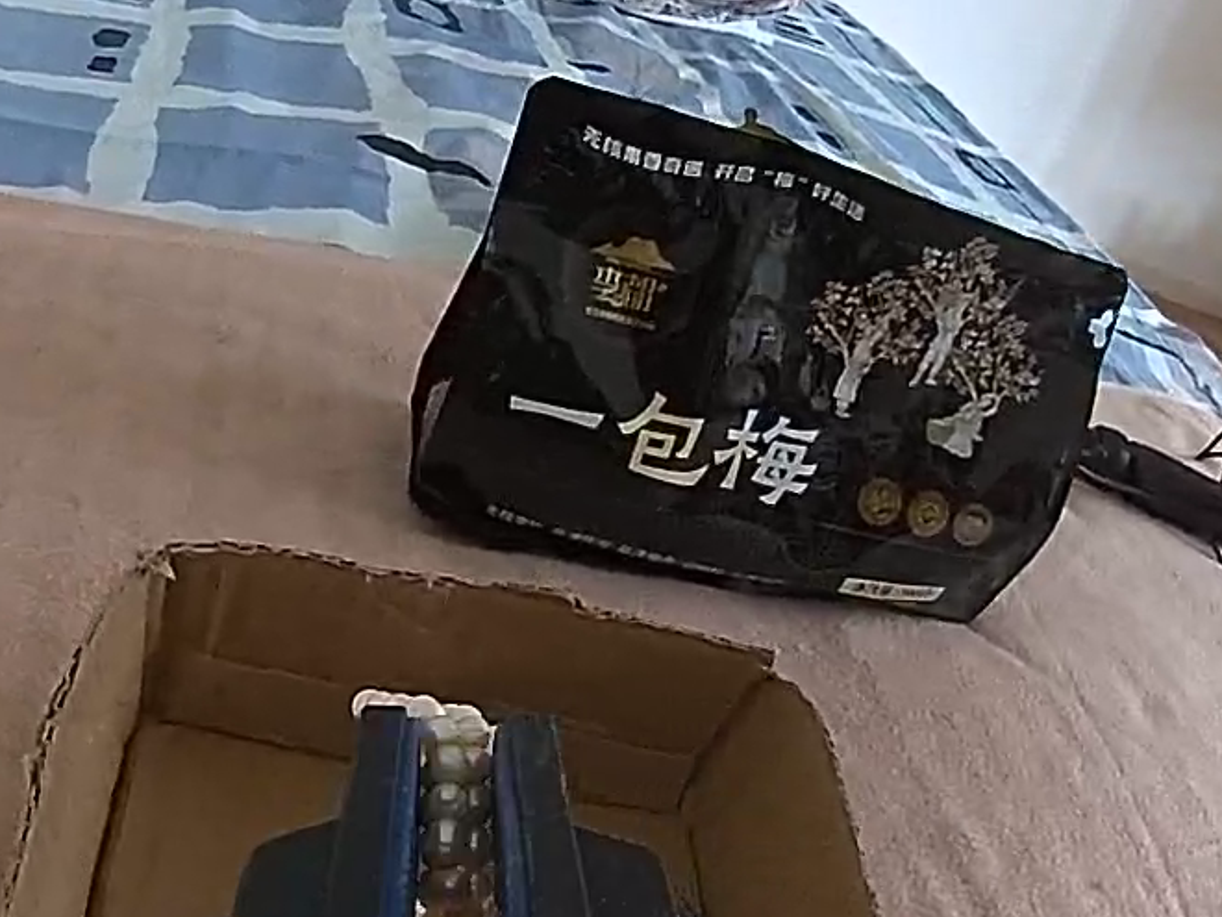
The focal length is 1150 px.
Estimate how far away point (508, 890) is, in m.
0.092
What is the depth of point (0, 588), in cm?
30.4
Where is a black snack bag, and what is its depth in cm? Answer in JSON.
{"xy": [715, 351], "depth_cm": 35.0}
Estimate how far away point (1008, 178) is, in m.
1.031
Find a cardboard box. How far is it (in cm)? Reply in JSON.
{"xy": [200, 719], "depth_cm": 27.9}
